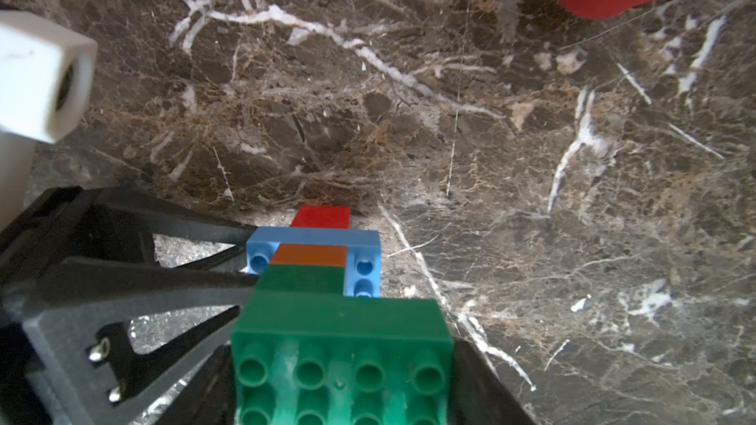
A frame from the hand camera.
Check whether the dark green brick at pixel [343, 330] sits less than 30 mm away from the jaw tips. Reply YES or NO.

YES

